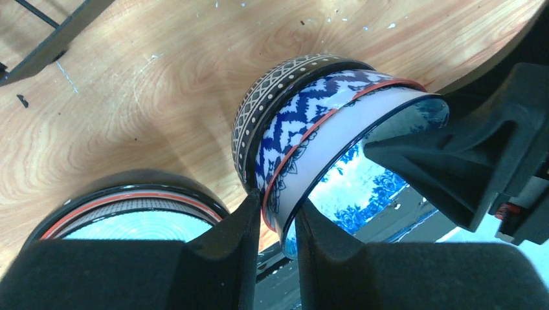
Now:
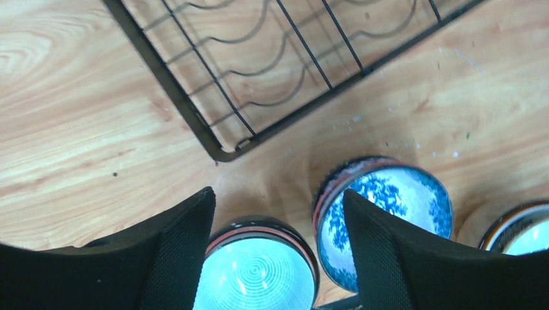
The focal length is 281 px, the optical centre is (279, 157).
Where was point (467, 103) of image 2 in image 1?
out of view
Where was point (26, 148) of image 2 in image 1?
out of view
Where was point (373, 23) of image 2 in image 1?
out of view
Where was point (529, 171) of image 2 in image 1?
[471, 35]
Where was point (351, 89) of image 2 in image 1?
out of view
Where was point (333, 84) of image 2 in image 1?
out of view
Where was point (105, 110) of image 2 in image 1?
out of view
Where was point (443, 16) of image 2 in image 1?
out of view
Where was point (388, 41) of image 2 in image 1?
out of view
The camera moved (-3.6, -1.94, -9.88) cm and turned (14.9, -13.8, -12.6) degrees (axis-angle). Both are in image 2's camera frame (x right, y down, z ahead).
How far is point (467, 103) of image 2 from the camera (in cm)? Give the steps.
Match in image 1: out of view, so can't triangulate
Depth ≈ 31.0 cm
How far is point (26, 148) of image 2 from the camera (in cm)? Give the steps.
Match in image 1: out of view, so can't triangulate
Depth ≈ 29.3 cm
